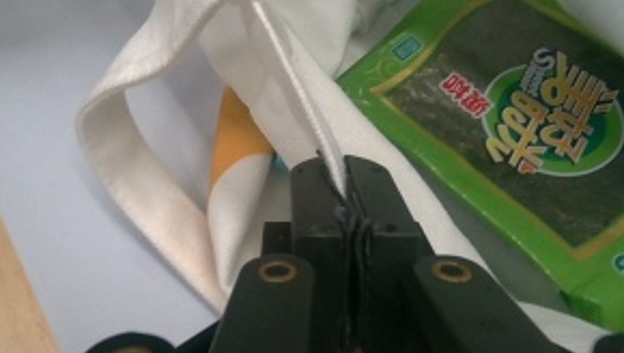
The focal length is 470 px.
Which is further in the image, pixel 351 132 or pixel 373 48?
pixel 373 48

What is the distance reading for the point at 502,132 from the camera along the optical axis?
0.176 meters

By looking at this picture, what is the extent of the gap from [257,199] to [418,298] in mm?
101

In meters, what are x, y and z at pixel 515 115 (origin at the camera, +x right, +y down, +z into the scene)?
(0.077, -0.023, 0.180)

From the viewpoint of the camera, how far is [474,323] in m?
0.061

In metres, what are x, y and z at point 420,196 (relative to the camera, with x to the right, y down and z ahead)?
(0.028, 0.005, 0.122)

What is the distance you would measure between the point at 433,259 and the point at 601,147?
129 mm

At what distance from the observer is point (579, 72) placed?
0.186m

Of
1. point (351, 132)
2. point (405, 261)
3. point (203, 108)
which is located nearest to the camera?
point (405, 261)

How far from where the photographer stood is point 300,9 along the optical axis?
0.187 metres

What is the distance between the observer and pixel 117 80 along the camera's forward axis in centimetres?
13.2

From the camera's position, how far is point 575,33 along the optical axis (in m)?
0.193

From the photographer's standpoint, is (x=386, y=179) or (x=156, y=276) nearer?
(x=386, y=179)

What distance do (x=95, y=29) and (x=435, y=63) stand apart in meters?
0.183

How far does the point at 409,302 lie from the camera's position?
0.073 metres

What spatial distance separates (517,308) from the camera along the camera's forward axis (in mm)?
64

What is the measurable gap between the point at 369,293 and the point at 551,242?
10.2 cm

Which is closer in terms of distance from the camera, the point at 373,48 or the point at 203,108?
the point at 373,48

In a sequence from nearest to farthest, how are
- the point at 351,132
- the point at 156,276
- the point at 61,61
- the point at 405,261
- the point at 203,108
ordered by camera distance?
the point at 405,261 → the point at 351,132 → the point at 156,276 → the point at 203,108 → the point at 61,61

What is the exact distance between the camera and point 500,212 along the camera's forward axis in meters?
0.160

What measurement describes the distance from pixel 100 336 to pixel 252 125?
0.331ft

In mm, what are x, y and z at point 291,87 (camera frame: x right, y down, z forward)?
(-5, -21, 109)

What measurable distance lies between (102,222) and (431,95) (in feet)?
0.482
